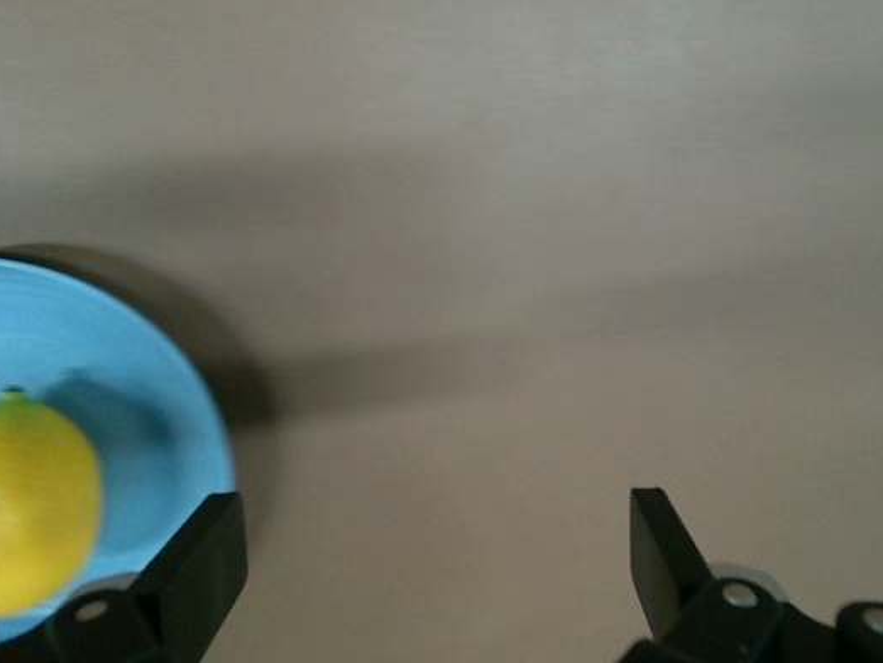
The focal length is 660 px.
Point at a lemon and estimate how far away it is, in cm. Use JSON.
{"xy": [14, 504], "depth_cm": 24.7}
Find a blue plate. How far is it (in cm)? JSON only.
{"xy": [148, 366], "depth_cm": 29.1}
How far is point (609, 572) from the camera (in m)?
0.36
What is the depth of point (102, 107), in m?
0.28
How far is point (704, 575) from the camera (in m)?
0.11
